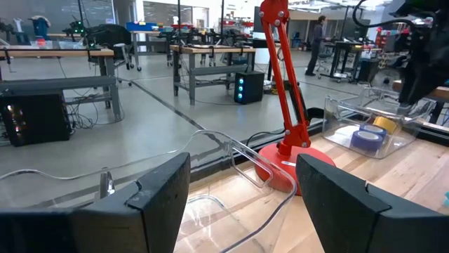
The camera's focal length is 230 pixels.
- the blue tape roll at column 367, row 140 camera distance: 52 centimetres
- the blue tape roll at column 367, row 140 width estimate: 4 centimetres
